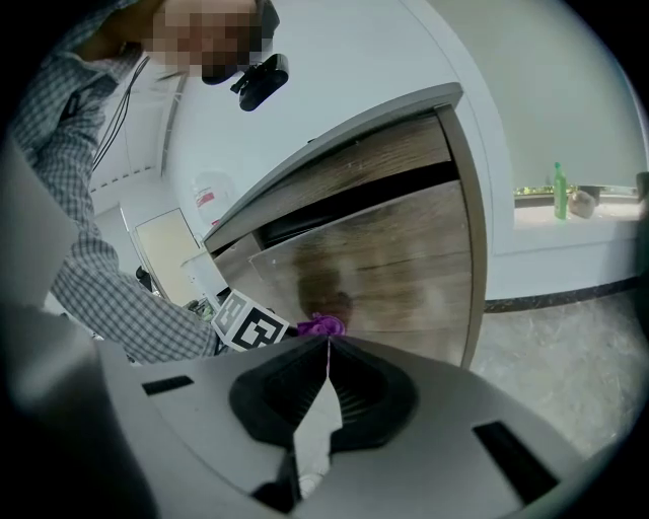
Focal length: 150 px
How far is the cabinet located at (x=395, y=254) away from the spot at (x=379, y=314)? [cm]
11.0

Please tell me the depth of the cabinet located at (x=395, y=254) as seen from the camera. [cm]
18.3

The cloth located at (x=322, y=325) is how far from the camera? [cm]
26.7

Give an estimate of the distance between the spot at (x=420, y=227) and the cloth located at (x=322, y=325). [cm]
22.4

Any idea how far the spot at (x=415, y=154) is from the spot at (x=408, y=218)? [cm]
7.0

